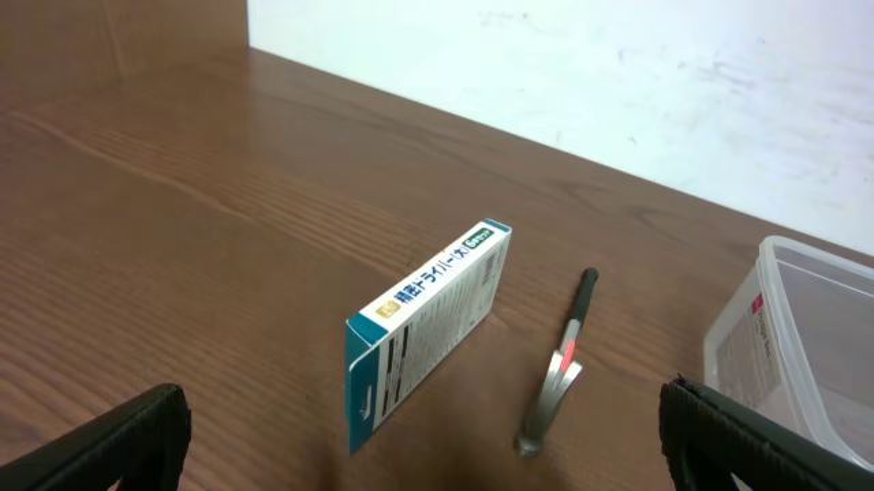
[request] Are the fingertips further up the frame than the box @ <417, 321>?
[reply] No.
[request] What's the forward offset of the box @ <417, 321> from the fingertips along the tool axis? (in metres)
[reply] 0.117 metres.
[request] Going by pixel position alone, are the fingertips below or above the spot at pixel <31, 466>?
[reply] Above.
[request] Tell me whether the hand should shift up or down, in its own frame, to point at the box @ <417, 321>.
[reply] Down.
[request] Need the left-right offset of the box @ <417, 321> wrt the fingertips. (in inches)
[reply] Left: 0.4 inches.
